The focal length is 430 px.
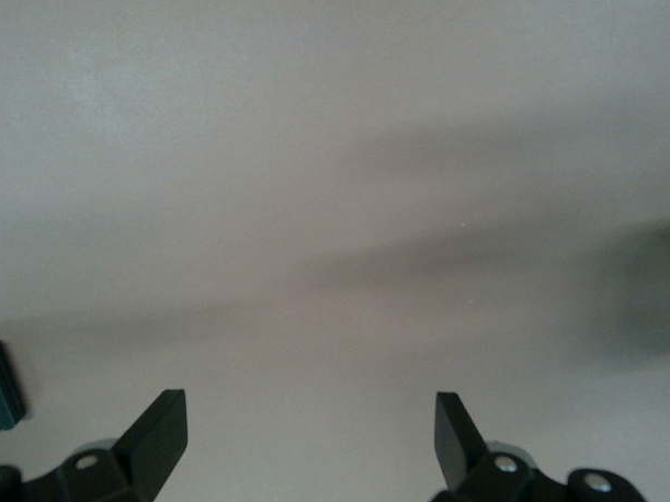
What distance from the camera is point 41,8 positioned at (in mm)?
285

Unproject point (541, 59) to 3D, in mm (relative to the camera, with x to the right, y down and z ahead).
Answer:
(148, -137, 298)

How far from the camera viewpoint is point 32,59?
0.295m

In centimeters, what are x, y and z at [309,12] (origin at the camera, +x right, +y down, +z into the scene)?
(-1.7, -16.3, 28.7)

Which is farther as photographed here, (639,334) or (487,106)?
(639,334)

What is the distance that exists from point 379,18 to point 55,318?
1.158ft

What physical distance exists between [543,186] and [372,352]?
0.198 m

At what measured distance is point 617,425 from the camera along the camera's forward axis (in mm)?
408

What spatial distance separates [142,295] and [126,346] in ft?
0.175

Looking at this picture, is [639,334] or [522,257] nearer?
[522,257]

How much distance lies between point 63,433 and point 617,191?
53.4cm

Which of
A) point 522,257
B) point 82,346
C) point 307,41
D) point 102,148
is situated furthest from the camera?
point 82,346

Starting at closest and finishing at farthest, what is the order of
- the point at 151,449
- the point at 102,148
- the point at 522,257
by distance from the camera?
the point at 151,449 → the point at 102,148 → the point at 522,257

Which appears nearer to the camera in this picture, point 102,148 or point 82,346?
point 102,148

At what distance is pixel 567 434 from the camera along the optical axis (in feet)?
1.349

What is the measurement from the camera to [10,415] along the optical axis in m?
0.376

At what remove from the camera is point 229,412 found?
0.396 meters

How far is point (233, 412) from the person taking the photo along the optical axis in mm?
397

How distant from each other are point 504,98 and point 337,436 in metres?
0.332

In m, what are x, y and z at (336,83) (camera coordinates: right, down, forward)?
(0.001, -0.120, 0.303)

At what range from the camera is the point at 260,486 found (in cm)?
42.7

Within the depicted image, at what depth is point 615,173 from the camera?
0.326 metres

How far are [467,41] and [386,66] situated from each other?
5.9 cm
